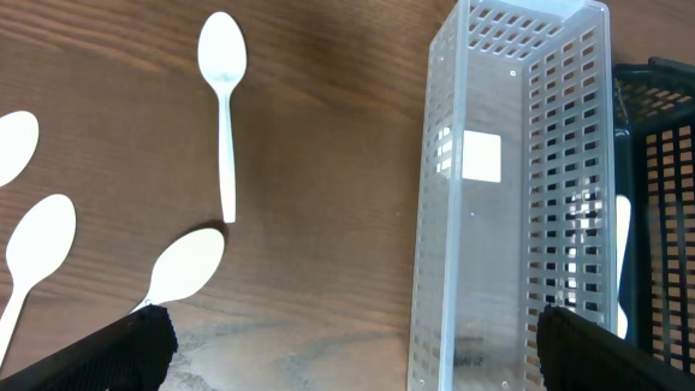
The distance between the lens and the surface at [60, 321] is 28 centimeters.
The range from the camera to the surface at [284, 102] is 33 centimeters.
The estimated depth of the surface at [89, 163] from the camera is 29 centimeters.
